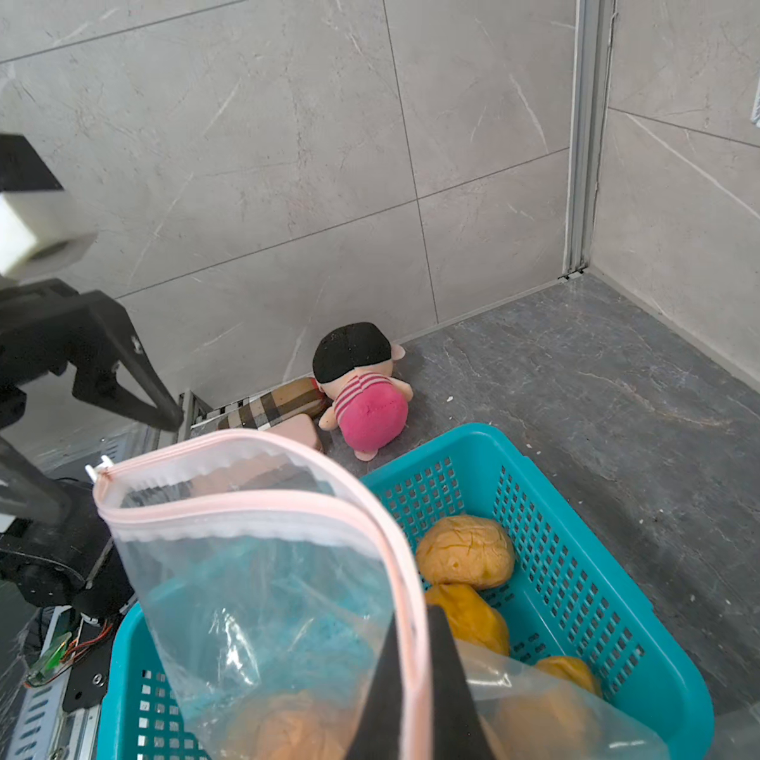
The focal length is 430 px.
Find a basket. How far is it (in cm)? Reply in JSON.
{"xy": [573, 605], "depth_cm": 33.7}
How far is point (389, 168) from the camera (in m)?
0.617
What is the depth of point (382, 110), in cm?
57.3
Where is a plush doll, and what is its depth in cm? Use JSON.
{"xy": [358, 354], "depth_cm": 57.0}
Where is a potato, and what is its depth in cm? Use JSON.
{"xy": [463, 552], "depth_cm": 37.3}
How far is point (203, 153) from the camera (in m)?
0.539
